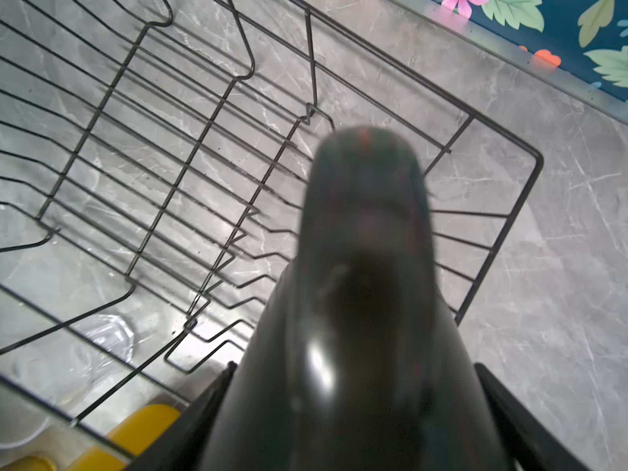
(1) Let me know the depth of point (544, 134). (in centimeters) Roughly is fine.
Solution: I'd say 27 cm.
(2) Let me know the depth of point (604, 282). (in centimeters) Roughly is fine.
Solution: I'd say 27 cm.
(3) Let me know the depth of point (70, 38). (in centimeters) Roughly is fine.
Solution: I'd say 34 cm.
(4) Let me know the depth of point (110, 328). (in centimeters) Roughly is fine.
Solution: I'd say 34 cm.
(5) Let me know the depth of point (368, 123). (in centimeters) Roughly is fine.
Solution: I'd say 30 cm.
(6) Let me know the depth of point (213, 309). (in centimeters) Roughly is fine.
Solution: I'd say 32 cm.
